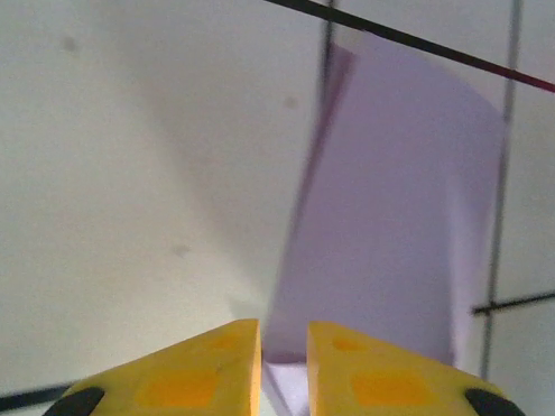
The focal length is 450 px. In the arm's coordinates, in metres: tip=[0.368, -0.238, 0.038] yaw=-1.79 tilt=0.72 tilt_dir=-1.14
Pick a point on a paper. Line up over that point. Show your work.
Paper: at (401, 222)
Going straight down, the gripper lands at: (218, 303)
Gap right in the image ≈ 0.070 m
Gap up in the image ≈ 0.017 m
Image right, in the arm's axes = (cos(yaw), sin(yaw)) = (cos(-1.79), sin(-1.79)) = (-0.217, -0.976)
Image up, in the arm's axes = (-sin(yaw), cos(yaw)) = (0.976, -0.217)
Move = gap right × image right + gap up × image up = 0.070 × (-0.217, -0.976) + 0.017 × (0.976, -0.217) = (0.001, -0.072) m
New position = tip + move = (0.368, -0.238) + (0.001, -0.072) = (0.369, -0.310) m
Distance to move = √(0.001² + (-0.072)²) = 0.072 m
Already lined up (within 0.02 m)? 0.072 ≥ 0.02, so no
